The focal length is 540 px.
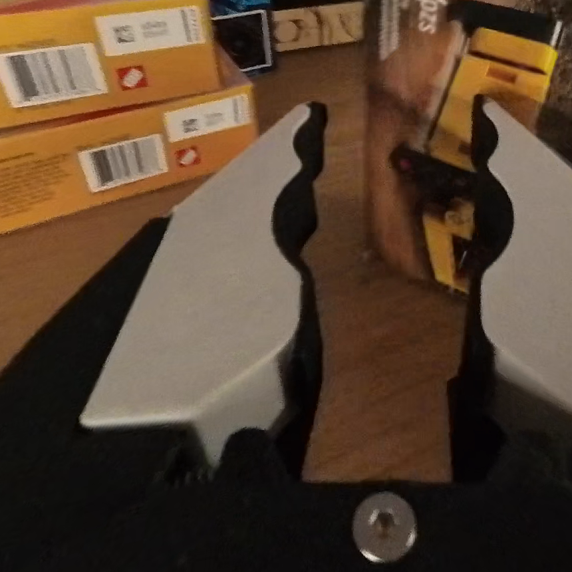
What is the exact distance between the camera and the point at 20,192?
247 mm

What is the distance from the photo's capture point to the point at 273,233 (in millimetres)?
93

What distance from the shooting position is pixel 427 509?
2.22 inches

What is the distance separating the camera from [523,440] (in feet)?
0.203

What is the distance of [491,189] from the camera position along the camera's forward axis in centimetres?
9.5

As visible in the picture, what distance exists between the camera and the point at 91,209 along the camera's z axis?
10.51 inches

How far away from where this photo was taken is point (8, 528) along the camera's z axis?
68 mm

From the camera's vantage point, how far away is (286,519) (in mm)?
59
